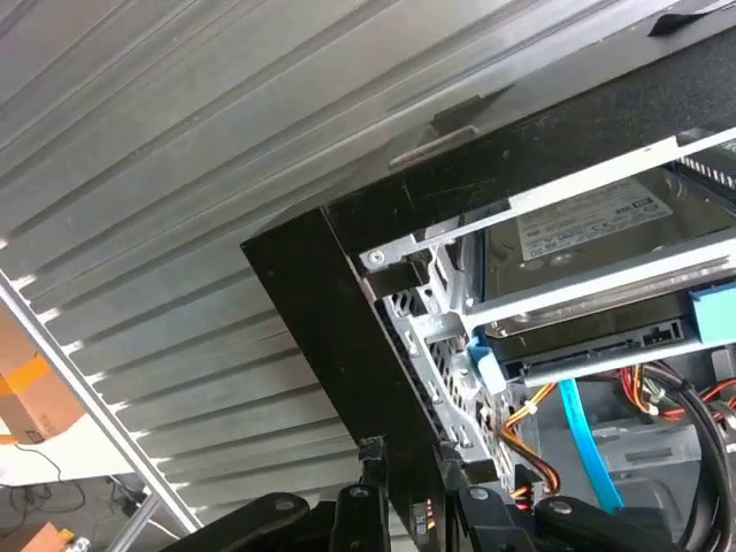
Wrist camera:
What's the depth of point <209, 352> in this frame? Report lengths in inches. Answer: About 16.7 inches.
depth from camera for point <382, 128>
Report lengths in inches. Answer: Its depth is about 11.9 inches.
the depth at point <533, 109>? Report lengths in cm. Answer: 12.5 centimeters.
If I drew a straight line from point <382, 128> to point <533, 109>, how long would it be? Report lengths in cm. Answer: Estimated: 18.8 centimeters.
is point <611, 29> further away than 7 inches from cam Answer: Yes.
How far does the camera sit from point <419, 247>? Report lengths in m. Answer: About 0.149 meters.
